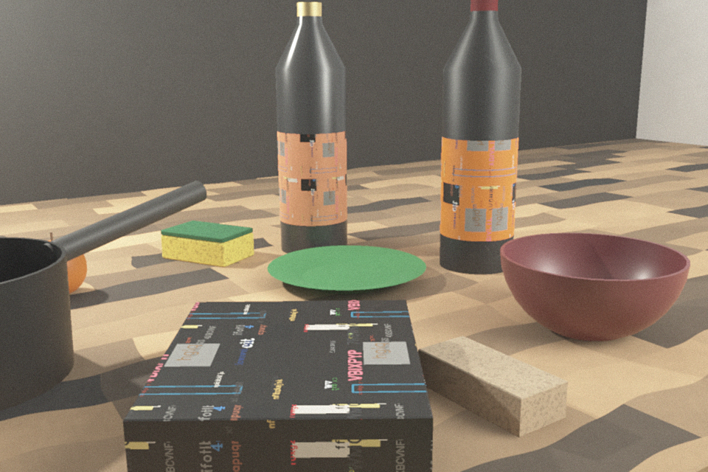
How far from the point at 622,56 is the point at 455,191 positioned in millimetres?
1452

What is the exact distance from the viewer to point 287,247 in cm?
95.4

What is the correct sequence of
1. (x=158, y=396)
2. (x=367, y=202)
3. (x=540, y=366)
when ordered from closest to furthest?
(x=158, y=396) < (x=540, y=366) < (x=367, y=202)

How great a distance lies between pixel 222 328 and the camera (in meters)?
0.54

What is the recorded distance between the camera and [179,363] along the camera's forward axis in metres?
0.48

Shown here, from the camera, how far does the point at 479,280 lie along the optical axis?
838 millimetres

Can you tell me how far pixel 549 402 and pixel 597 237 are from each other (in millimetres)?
290

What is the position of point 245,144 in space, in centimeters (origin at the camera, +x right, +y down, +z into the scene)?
(-22.0, -18.7, 150.7)

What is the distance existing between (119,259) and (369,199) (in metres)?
0.50

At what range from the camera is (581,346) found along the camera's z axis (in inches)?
25.58

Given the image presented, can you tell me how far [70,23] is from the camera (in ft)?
4.21

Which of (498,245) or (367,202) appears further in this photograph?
(367,202)

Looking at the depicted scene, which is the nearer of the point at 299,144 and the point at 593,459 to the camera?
the point at 593,459

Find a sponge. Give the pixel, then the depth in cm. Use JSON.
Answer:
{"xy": [207, 243], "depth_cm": 89.9}

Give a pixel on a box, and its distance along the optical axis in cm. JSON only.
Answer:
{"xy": [285, 391], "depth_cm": 43.6}

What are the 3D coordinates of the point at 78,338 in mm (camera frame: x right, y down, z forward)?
(-252, 93, 678)

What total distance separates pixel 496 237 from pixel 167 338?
1.275 feet

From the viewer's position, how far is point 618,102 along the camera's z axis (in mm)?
2105

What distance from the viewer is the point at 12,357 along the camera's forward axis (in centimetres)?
53.9
